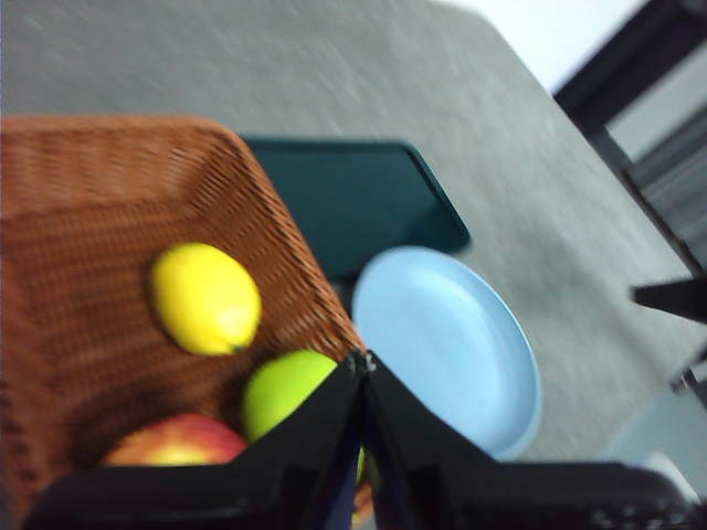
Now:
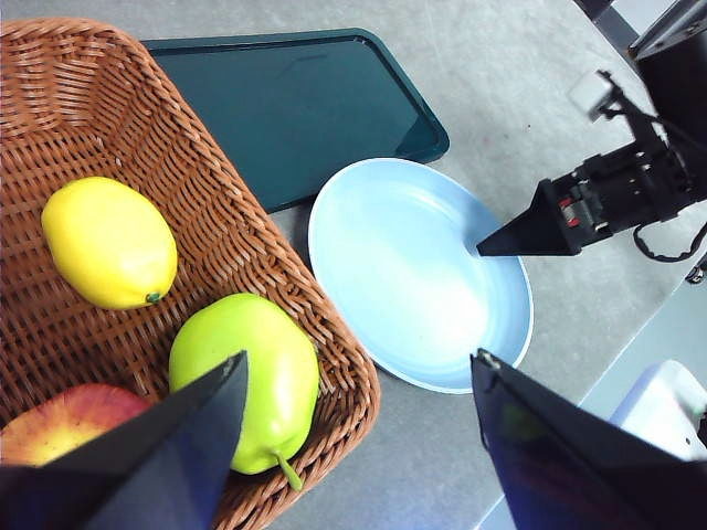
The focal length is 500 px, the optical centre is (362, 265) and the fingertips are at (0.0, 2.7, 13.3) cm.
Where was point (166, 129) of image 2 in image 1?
[256, 211]
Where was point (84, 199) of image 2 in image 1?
[195, 262]
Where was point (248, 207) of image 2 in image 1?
[317, 280]
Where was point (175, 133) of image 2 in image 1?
[263, 215]
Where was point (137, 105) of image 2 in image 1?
[234, 190]
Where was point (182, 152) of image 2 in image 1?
[267, 231]
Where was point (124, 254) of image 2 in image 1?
[221, 310]
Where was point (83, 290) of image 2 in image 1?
[179, 337]
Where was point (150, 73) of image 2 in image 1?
[251, 167]
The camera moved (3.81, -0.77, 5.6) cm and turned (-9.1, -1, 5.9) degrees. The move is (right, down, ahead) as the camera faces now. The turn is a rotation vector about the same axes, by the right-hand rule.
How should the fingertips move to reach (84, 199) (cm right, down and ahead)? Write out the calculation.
In image 1: (195, 262)
Lens distortion: small
Corrected for the turn = (195, 262) rotated by (9.1, 1, -5.9) degrees = (199, 199)
Parallax in x = 199 - 84 = 115 px
Pixels from centre = 199 - 362 = -163 px
Depth = (focal length * move right - pixels from centre * move ahead) / parallax = (500 * 3.81 - (-163) * 5.6) / 115 = (1905 - (-912.8)) / 115 = 2817.8 / 115 = 24.5 cm
Right of the camera: about -13.5 cm
Down from the camera: about -3.2 cm
From the fingertips = (right, down, depth) - fingertips = (-13.5, -3.2, 24.5) - (0.0, 2.7, 13.3) = (-13.5, -5.9, 11.2) cm
Between the fingers? no
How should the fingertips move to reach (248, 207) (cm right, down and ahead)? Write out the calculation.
In image 1: (317, 280)
Lens distortion: small
Corrected for the turn = (317, 280) rotated by (9.1, 1, -5.9) degrees = (323, 205)
Parallax in x = 323 - 248 = 75 px
Pixels from centre = 323 - 362 = -39 px
Depth = (focal length * move right - pixels from centre * move ahead) / parallax = (500 * 3.81 - (-39) * 5.6) / 75 = (1905 - (-218.4)) / 75 = 2123.4 / 75 = 28.3 cm
Right of the camera = (x - centre x) * depth / focal length = (248 - 362) * 28.3 / 500 = -6.5 cm
Down from the camera = (y - centre y) * depth / focal length = (207 - 265) * 28.3 / 500 = -3.3 cm
From the fingertips = (right, down, depth) - fingertips = (-6.5, -3.3, 28.3) - (0.0, 2.7, 13.3) = (-6.5, -6.0, 15.0) cm
Between the fingers? no
